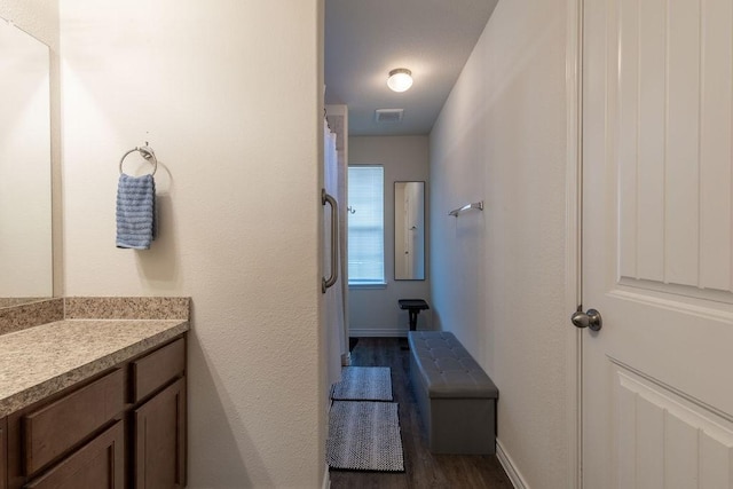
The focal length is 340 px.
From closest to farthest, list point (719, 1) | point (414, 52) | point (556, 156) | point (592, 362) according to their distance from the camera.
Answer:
point (719, 1)
point (592, 362)
point (556, 156)
point (414, 52)

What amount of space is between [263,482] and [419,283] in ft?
10.3

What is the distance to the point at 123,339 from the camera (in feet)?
3.59

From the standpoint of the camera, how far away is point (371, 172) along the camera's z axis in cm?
429

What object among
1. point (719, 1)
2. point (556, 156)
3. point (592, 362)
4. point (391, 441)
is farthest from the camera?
point (391, 441)

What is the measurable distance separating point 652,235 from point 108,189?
6.01ft

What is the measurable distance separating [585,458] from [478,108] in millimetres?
1955

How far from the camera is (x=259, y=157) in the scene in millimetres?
1348

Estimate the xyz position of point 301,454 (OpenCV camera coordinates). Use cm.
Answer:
(-26, 83, 135)

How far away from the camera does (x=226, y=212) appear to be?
1354 millimetres

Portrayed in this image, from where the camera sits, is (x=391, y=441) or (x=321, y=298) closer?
(x=321, y=298)

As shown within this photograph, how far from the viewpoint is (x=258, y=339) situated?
1.35 metres

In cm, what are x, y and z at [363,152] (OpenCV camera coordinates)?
(-4, -114, 425)

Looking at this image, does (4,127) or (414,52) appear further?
(414,52)

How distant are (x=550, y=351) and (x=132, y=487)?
1518 mm

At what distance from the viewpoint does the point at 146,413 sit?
1.11 metres

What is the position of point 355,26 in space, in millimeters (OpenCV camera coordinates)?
(-67, -1341, 2096)

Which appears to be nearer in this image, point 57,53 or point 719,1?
point 719,1

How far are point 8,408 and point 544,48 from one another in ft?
6.37

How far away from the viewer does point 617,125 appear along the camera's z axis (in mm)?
957

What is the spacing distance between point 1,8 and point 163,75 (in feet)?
1.66

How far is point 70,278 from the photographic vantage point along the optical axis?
53.9 inches

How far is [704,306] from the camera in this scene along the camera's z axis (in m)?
0.73
